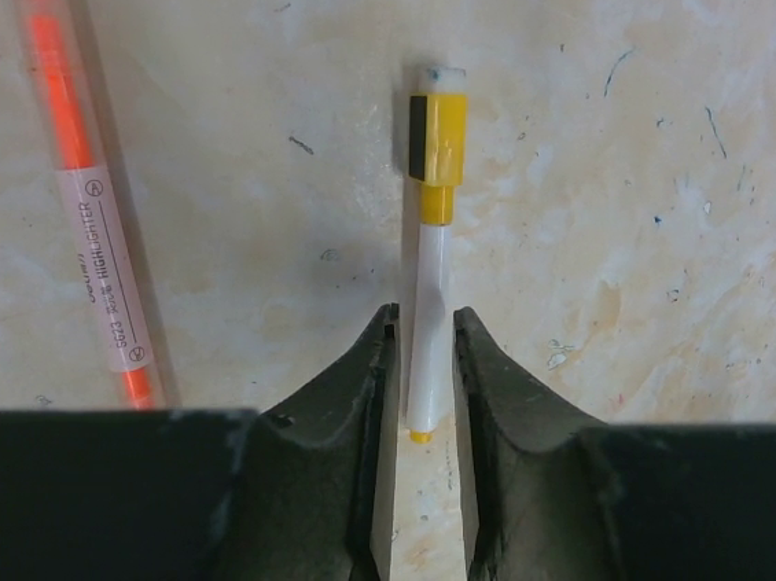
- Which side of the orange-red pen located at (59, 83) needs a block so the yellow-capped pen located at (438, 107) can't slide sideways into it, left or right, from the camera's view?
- Right.
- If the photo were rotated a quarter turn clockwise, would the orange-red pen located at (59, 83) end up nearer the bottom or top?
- Top.
